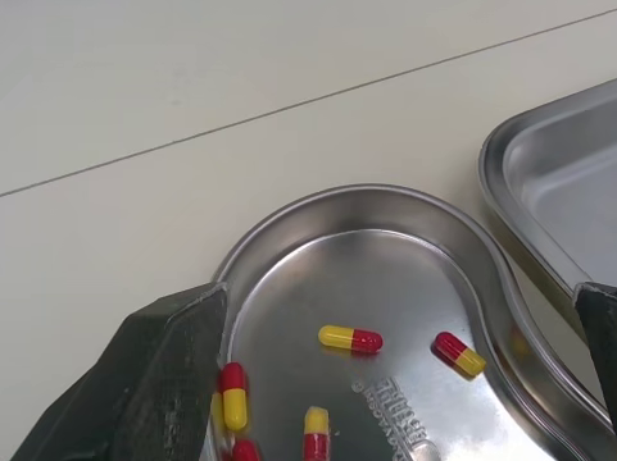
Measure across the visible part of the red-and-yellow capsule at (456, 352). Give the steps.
Real size ≈ 1.9 cm
Opposite edges: (437, 337), (480, 371)
Size in pixels = √((480 - 437)² + (371 - 337)²) = 55 px
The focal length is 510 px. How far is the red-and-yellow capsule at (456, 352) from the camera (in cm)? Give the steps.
Depth = focal length · real size / size in pixels = 510 · 1.9 / 55 = 17.6 cm
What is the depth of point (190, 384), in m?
0.080
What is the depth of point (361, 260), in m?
0.202
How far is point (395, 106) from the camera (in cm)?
26.9
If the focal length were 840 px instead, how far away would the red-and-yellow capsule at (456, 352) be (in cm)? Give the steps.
Depth = focal length · real size / size in pixels = 840 · 1.9 / 55 = 29.0 cm
